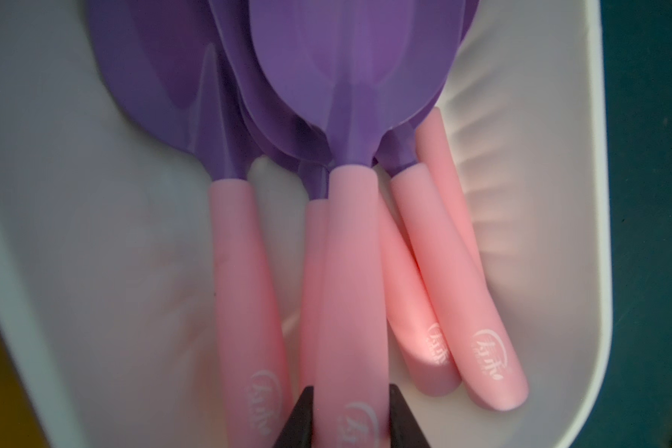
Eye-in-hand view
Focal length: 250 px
What's the forward offset of the white storage box located at (542, 196) from the fingertips along the tool axis? Use inches. Digits only.
1.3

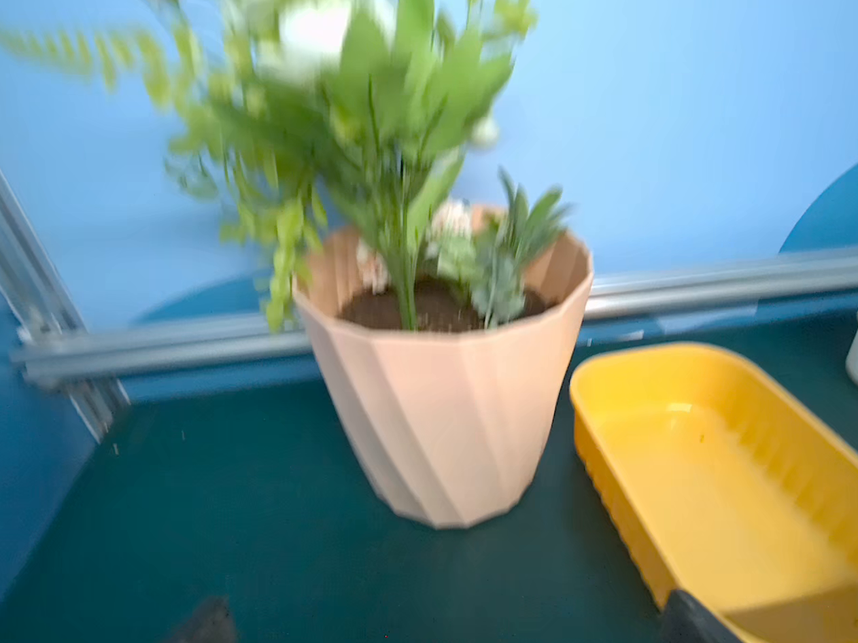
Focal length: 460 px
What's the forward offset of the yellow box located at (740, 506) from the fingertips along the tool axis? Use inches. Digits only.
7.2

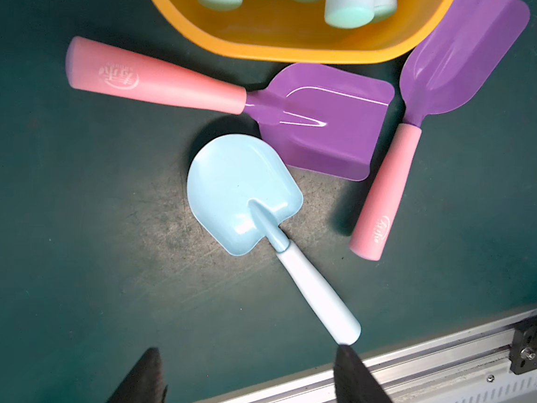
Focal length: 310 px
What's the forward offset of the blue shovel located at (243, 193) from the fingertips along the tool axis? Use inches. Digits only.
5.3

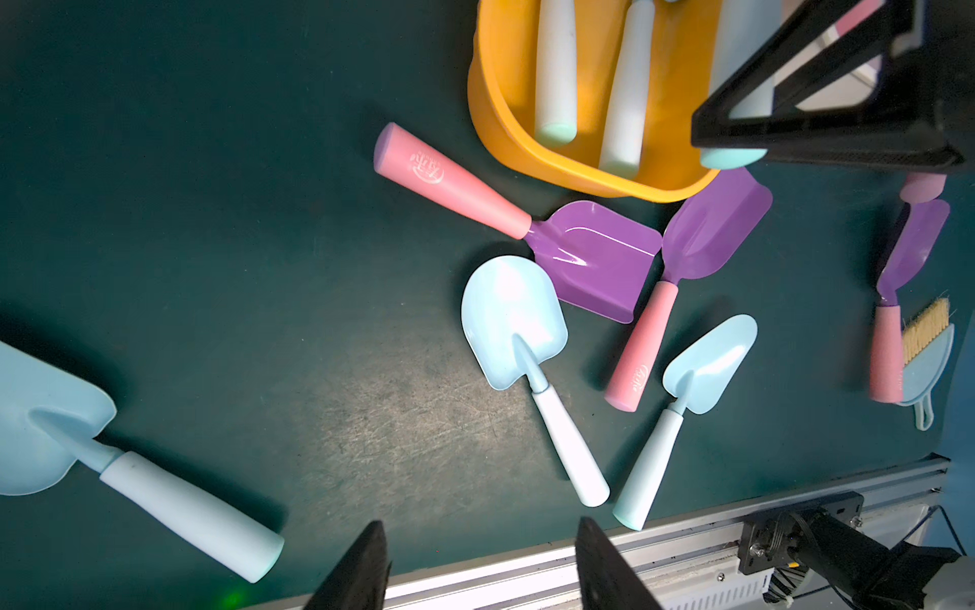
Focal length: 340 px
What's the forward offset of the embossed logo located at (427, 170) from the fingertips along the tool axis? Use inches. Digits only.
5.6

